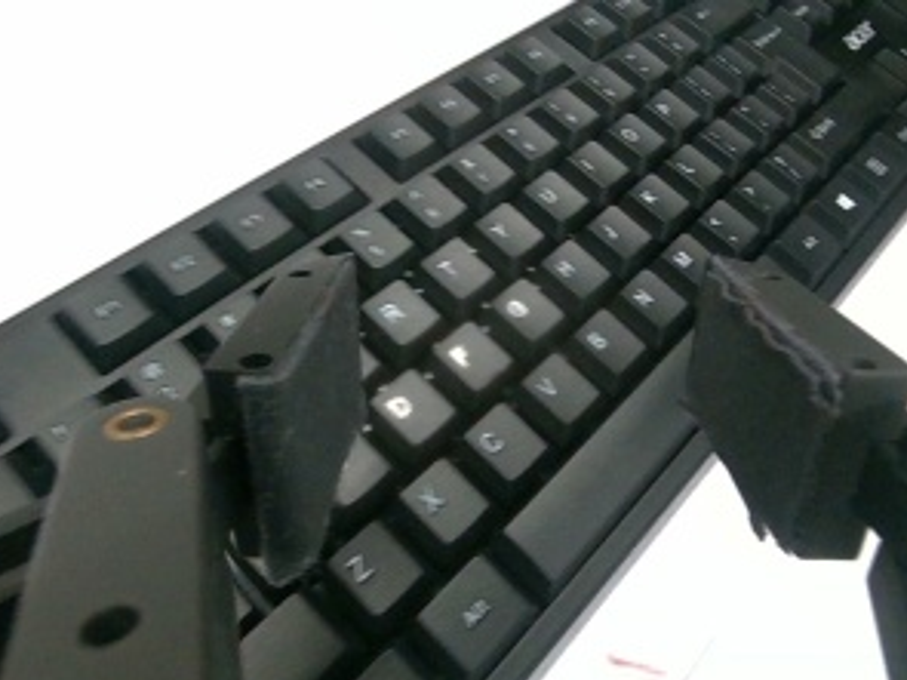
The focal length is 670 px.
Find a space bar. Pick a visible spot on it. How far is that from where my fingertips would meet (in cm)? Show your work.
Where the fingertips would meet: pixel (512, 340), depth ≈ 10.8 cm
Space bar: pixel (558, 530), depth ≈ 13.8 cm
Forward = object depth - fingertip depth = 13.8 - 10.8 = 3.0 cm
Right of the fingertips ≈ 1.1 cm
Down from the fingertips ≈ 3.8 cm
Straight-line distance = √(forward² + right² + down²) = √(3.0² + 1.1² + 3.8²) = 5.0 cm
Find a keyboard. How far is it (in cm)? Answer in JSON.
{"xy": [662, 133], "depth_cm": 20.2}
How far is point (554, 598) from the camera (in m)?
0.135
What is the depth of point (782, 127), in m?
0.213
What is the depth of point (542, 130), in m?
0.189
